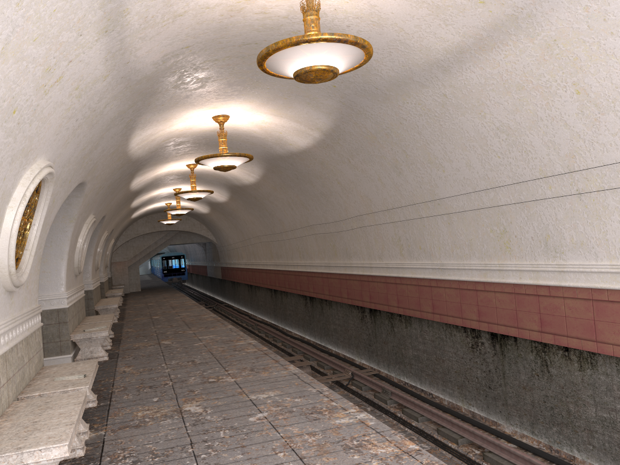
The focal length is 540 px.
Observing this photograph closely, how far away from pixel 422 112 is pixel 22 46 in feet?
16.0

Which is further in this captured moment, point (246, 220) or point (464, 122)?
point (246, 220)

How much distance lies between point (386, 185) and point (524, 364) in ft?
11.9

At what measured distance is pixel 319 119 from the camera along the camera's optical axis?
28.4ft

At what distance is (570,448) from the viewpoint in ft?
20.2

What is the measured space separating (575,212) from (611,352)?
4.77 ft

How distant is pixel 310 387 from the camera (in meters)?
6.31

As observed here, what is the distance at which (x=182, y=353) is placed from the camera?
919cm

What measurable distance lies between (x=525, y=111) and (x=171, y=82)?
13.4 ft

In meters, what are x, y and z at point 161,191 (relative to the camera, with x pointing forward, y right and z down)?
(18.20, -5.04, -1.41)

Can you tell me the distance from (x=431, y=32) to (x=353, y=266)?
263 inches

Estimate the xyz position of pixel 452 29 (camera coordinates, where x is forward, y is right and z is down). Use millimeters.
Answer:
(5218, 1386, -1968)

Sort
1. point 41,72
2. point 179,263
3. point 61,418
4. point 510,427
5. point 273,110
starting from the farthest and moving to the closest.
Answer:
point 179,263, point 273,110, point 510,427, point 61,418, point 41,72

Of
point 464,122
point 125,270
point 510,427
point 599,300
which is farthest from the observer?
point 125,270

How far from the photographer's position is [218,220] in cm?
2376

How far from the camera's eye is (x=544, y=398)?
6504mm

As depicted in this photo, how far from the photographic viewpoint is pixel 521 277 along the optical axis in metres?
6.55

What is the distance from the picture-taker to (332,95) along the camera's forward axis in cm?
763

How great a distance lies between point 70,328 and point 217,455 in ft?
19.1

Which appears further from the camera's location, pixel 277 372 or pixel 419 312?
pixel 419 312

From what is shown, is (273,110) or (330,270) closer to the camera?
(273,110)

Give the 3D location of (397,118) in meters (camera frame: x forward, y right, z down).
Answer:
(7.33, 1.19, -1.56)

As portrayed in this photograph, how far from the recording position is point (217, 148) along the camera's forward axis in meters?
12.0
